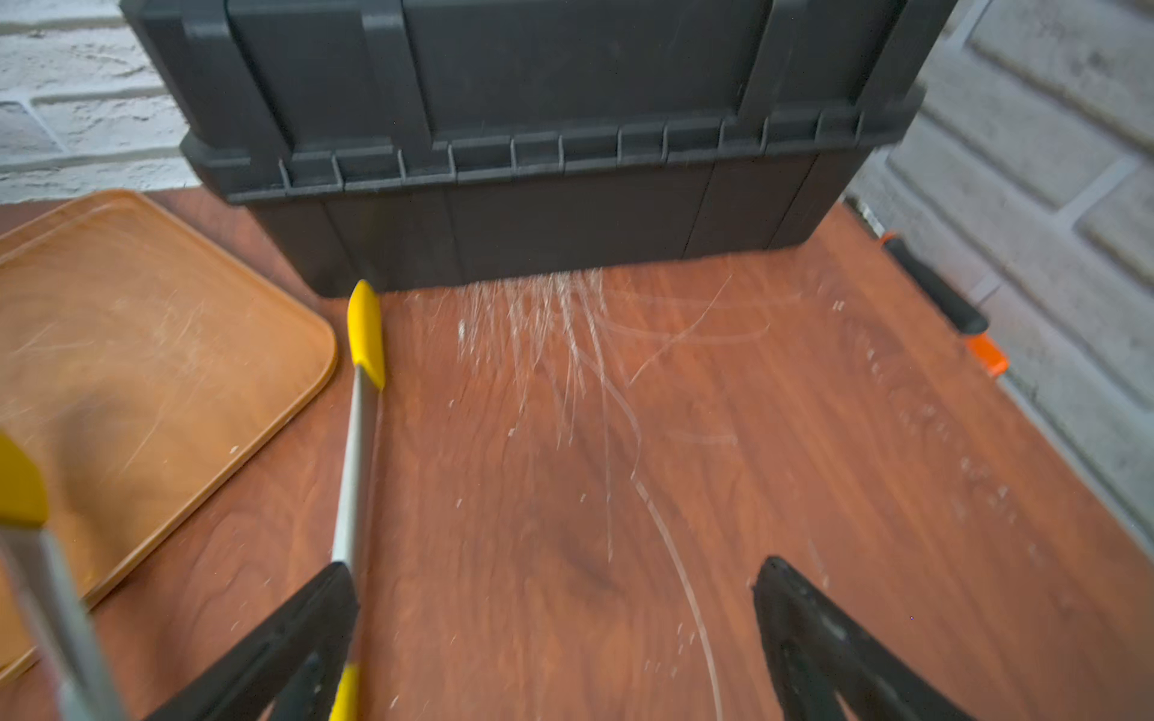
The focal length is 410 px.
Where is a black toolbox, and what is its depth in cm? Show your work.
Location: (531, 124)
Edge pixels: (181, 148), (875, 148)
Size in pixels = 875 - 181 = 694 px
Real size ~ 38.6 cm
Depth = focal length * real size / size in pixels = 410 * 38.6 / 694 = 22.8 cm
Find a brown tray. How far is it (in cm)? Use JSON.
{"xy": [124, 344], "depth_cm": 26.9}
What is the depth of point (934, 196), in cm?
35.2
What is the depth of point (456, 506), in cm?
21.8
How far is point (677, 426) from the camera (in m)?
0.246
